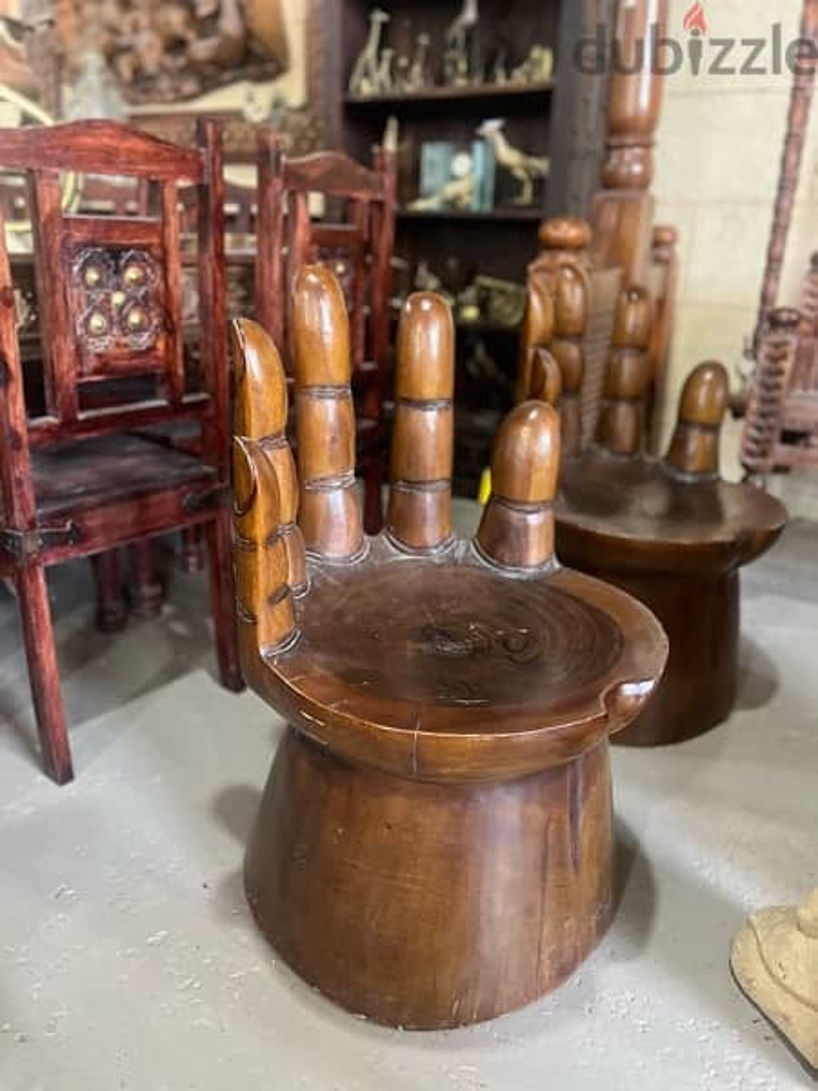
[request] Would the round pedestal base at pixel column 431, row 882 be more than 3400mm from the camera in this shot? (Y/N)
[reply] N.
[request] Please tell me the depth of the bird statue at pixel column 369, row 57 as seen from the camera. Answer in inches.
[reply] The bird statue at pixel column 369, row 57 is at a depth of 137.9in.
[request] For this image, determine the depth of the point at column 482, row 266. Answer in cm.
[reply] The camera is separated from the point at column 482, row 266 by 366.9cm.
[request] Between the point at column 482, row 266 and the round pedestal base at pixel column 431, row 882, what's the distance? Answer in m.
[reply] Measured in 3D, the distance from the point at column 482, row 266 to the round pedestal base at pixel column 431, row 882 is 2.399m.
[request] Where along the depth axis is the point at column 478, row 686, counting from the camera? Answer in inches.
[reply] Relative to the camera, the point at column 478, row 686 sits at a depth of 61.7in.
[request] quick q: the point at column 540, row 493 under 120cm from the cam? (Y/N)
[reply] N.
